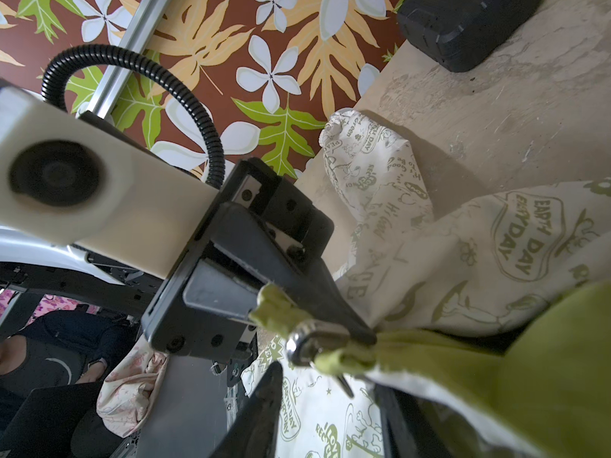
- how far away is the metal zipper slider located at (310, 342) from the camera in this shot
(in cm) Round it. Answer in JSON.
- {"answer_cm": 8}
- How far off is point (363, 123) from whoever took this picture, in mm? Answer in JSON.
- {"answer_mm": 487}
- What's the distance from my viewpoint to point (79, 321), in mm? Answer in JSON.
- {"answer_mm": 1372}
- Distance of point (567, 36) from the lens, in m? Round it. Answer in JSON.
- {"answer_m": 0.28}
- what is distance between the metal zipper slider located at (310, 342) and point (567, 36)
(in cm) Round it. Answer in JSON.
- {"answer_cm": 44}
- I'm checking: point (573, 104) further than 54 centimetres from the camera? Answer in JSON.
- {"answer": false}
